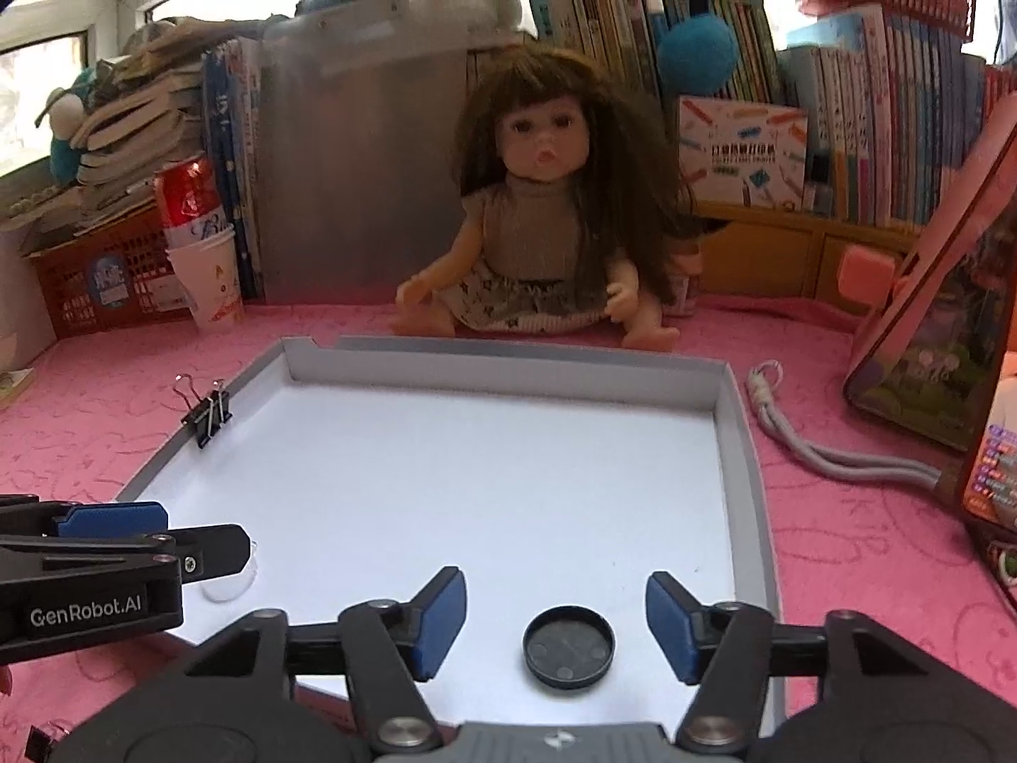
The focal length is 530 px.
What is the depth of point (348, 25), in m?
0.355
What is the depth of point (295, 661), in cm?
7.8
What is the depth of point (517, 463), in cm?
27.8
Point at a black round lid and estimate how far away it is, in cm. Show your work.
Position in the image: (568, 646)
Edge pixels: (523, 655), (614, 640)
Apparent span = sqrt((614 - 523)^2 + (655 - 640)^2) = 92 px
Actual span ≈ 3.4 cm
Depth = focal length * actual span / apparent span = 530 * 3.4 / 92 = 19.6 cm
